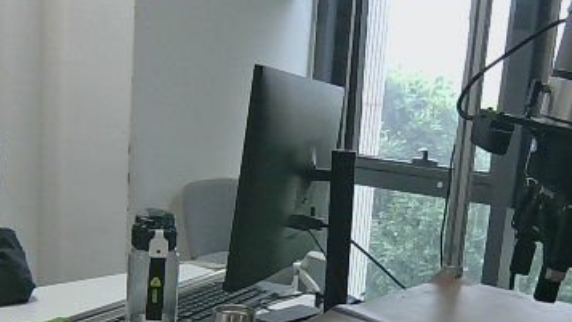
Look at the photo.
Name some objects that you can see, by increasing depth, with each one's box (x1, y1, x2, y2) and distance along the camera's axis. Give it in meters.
- black cap: [131, 208, 176, 250]; 1.013 m
- black computer monitor: [224, 64, 354, 309]; 1.207 m

